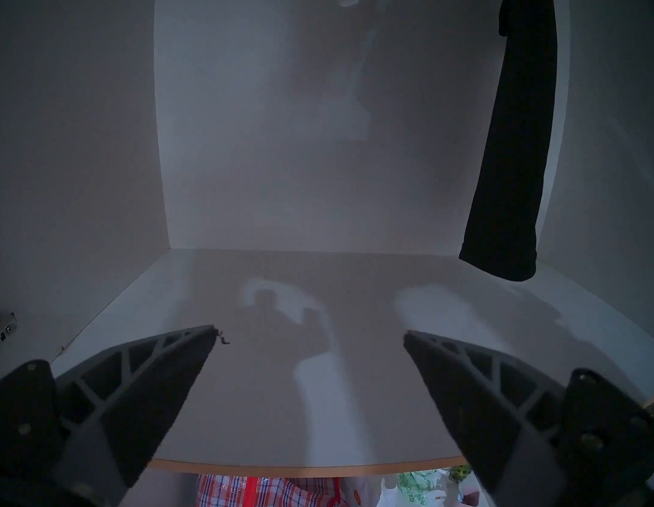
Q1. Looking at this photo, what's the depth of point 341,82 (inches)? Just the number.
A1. 22.7

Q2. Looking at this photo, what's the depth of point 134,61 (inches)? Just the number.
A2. 17.7

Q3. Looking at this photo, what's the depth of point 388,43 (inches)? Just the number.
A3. 21.8

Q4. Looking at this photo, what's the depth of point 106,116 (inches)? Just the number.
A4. 15.3

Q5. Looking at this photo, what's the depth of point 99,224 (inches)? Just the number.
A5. 15.7

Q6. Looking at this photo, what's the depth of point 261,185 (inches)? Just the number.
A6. 25.2

